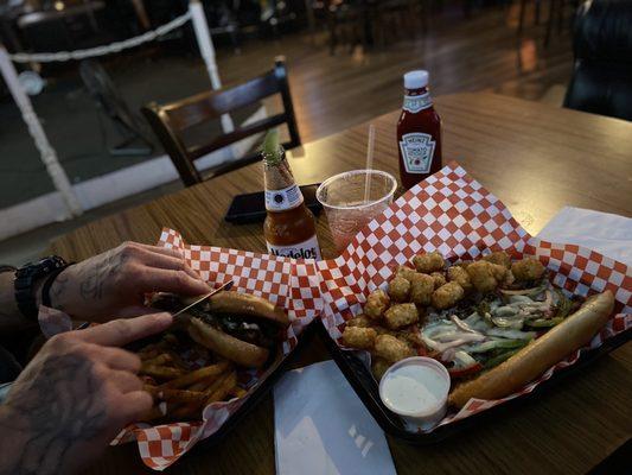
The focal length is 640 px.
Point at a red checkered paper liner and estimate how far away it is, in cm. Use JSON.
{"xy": [247, 279], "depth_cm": 69.4}
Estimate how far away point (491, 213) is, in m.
0.700
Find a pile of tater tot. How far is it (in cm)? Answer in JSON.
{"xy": [422, 297], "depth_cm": 63.3}
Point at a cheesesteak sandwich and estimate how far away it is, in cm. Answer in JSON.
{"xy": [538, 353], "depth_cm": 55.2}
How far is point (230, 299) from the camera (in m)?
0.622
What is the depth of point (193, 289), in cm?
65.1
